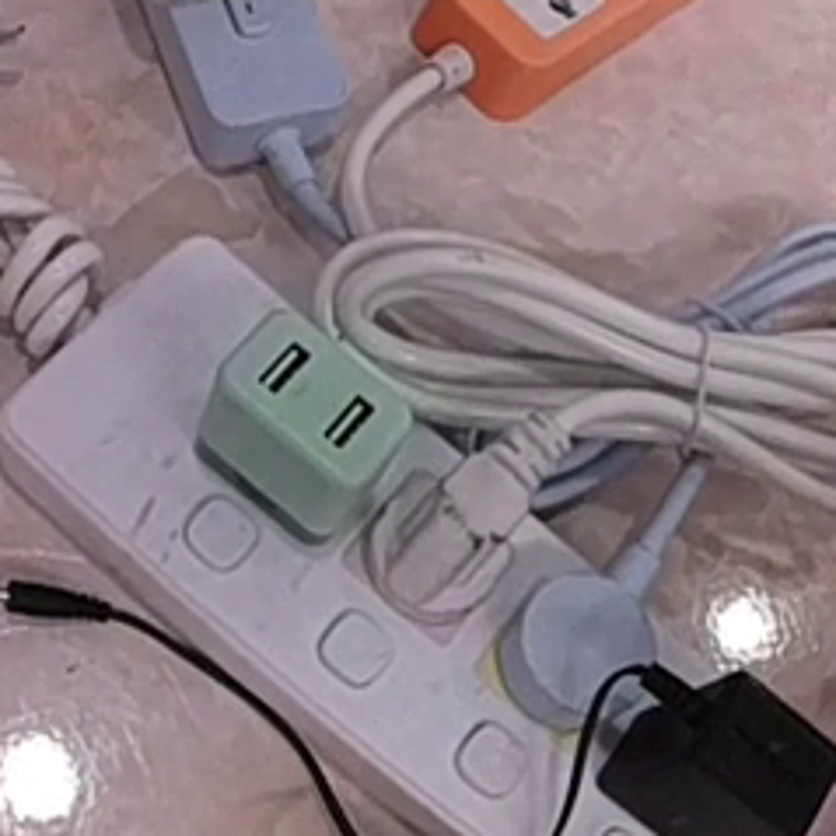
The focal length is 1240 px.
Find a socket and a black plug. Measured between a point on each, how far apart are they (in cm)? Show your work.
Socket: pixel (393, 697), depth ~ 28.6 cm
Black plug: pixel (718, 767), depth ~ 26.0 cm
Offset across the image ~ 7.5 cm
Depth offset = 28.6 - 26.0 = 2.6 cm
Straight-line distance = sqrt(offset across the image**2 + depth offset**2) = sqrt(7.5**2 + 2.6**2) = 7.9 cm
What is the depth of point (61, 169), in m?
0.329
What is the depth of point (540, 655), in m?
0.288
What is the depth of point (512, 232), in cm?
38.5
